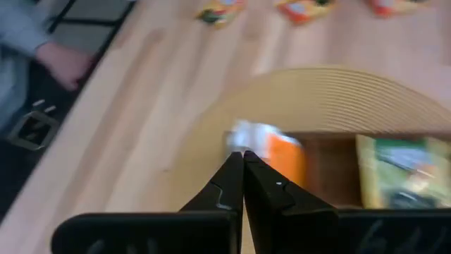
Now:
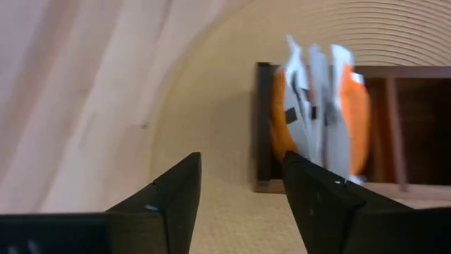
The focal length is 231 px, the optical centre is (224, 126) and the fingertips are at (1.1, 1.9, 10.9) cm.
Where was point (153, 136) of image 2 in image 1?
[171, 177]
